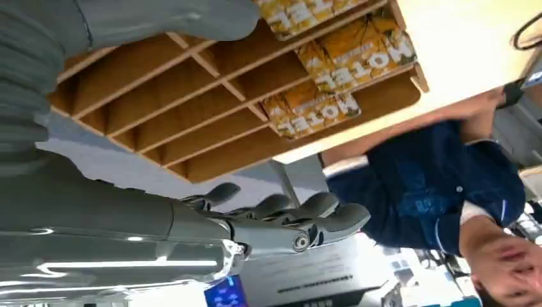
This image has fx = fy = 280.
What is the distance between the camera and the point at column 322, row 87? 187 mm
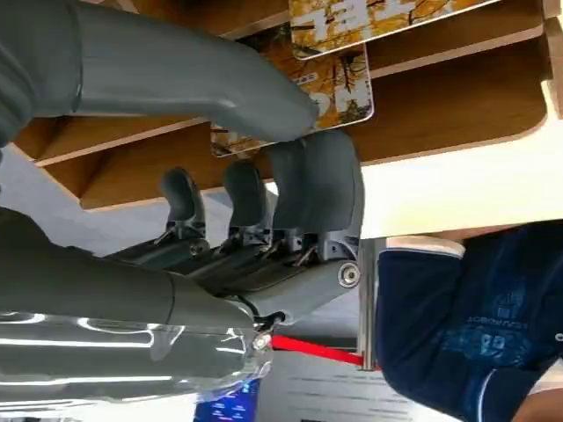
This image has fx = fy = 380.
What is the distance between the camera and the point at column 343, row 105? 115 mm
